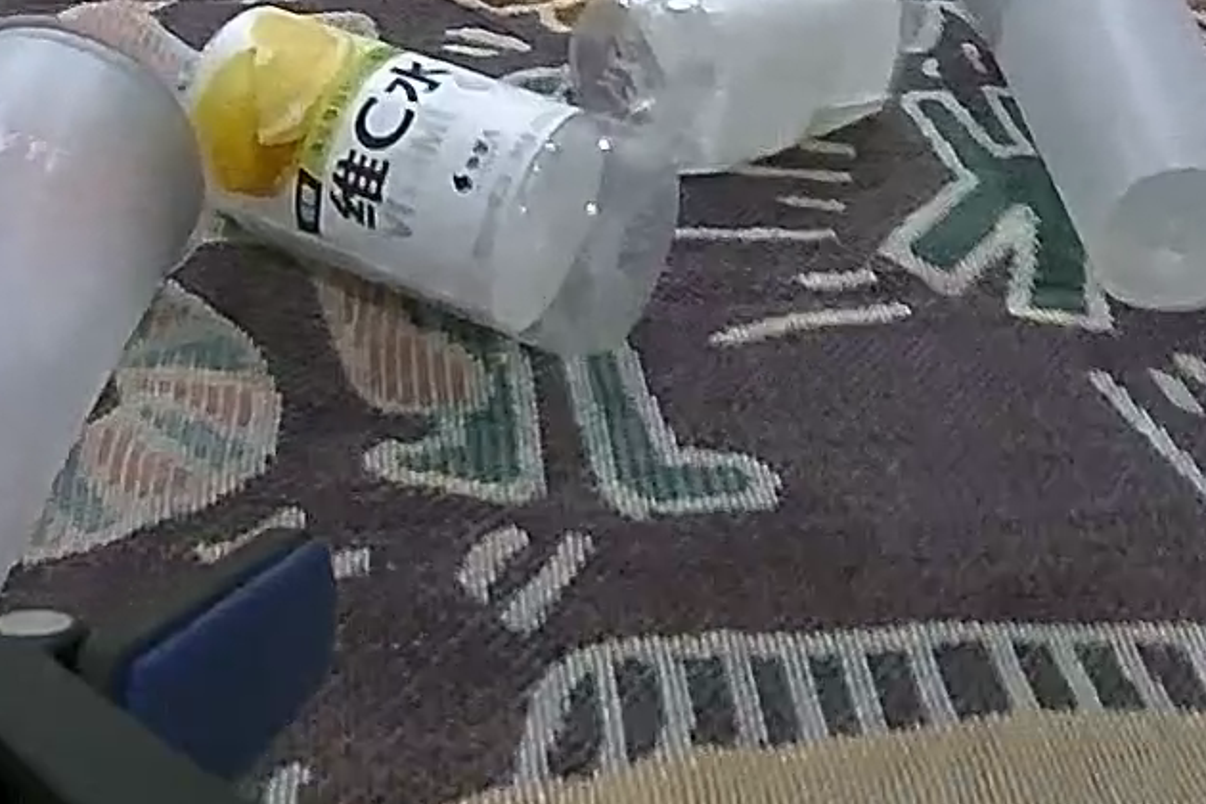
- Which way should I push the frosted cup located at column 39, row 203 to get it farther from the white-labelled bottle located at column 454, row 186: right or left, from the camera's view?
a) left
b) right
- a
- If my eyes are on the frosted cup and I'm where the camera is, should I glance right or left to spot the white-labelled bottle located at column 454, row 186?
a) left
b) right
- b
